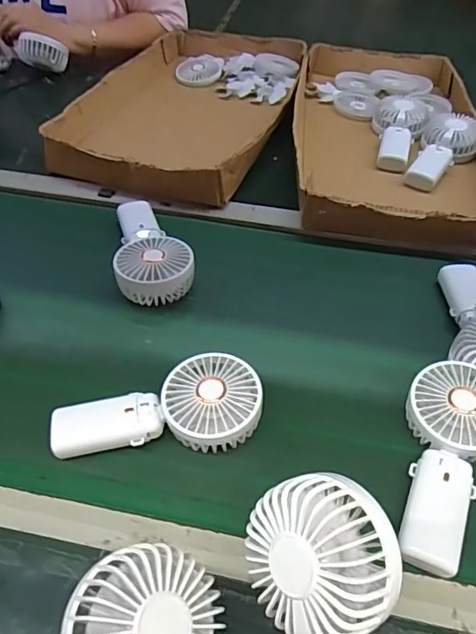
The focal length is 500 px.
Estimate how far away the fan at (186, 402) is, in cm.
45.9
